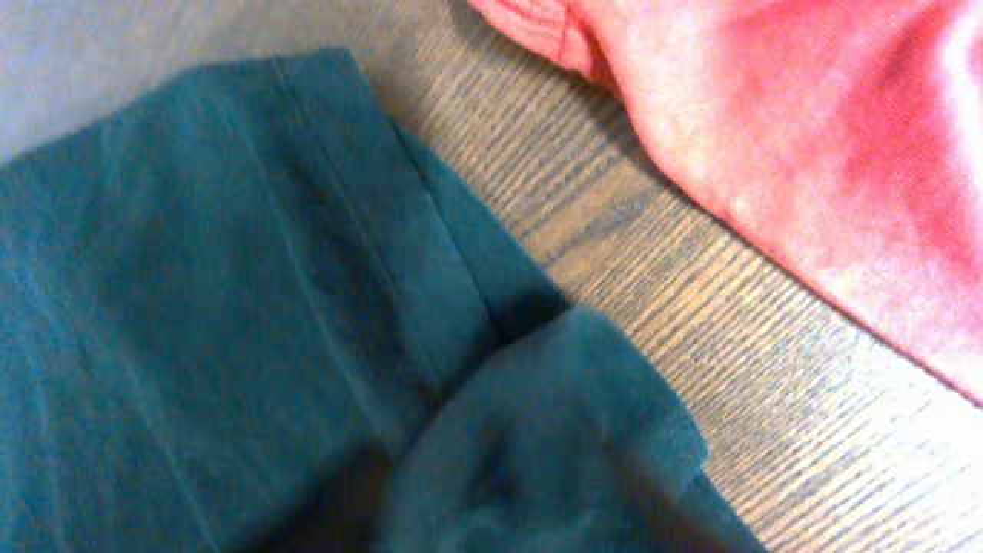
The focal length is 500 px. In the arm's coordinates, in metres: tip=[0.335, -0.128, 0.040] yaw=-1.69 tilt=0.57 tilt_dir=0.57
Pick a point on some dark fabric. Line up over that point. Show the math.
Dark fabric: at (298, 347)
Going straight down, the gripper lands at: (552, 400)
Gap right in the image: about -0.087 m
Gap up in the image: about 0.010 m
Image right, in the arm's axes = (cos(yaw), sin(yaw)) = (cos(-1.69), sin(-1.69)) = (-0.119, -0.993)
Image up, in the arm's axes = (-sin(yaw), cos(yaw)) = (0.993, -0.119)
Move = gap right * image right + gap up * image up = -0.087 * (-0.119, -0.993) + 0.010 * (0.993, -0.119) = (0.020, 0.085) m
Goal = tip + move = (0.335, -0.128) + (0.020, 0.085) = (0.355, -0.043) m
Length of the move = sqrt(0.020^2 + 0.085^2) = 0.087 m
Lined up already (within 0.02 m)? 0.087 >= 0.02, so no
